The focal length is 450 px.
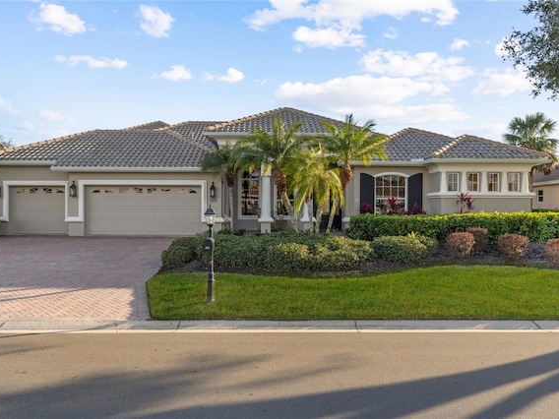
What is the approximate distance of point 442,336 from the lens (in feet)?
21.8

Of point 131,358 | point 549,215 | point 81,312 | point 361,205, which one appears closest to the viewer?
point 131,358

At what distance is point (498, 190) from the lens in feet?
60.5

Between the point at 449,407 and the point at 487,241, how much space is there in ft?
28.6

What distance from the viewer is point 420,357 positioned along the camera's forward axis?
5703 millimetres

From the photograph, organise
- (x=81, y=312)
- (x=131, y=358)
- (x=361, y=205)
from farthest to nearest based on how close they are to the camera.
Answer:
(x=361, y=205), (x=81, y=312), (x=131, y=358)

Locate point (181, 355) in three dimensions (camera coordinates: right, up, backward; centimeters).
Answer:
(-127, -189, -579)

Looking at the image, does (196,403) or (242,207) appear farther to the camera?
(242,207)

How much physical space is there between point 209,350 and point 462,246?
7.51 meters

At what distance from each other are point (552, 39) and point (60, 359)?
1118cm

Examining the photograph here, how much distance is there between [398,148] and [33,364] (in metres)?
17.8

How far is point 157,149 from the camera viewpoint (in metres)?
20.8

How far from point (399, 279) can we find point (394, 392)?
4912 mm

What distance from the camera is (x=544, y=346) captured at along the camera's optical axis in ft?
20.2

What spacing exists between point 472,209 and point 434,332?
494 inches

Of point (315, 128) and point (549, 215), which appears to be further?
point (315, 128)

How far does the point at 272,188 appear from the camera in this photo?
20083mm

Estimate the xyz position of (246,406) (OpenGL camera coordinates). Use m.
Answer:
(-0.32, -1.91, -4.32)

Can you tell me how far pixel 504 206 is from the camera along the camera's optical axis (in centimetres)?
1829

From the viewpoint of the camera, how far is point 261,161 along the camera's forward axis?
1329 cm

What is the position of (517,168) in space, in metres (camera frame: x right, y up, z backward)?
(9.84, 1.69, -18.34)

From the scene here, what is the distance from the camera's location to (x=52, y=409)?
4.27 meters

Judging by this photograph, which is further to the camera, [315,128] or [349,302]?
[315,128]
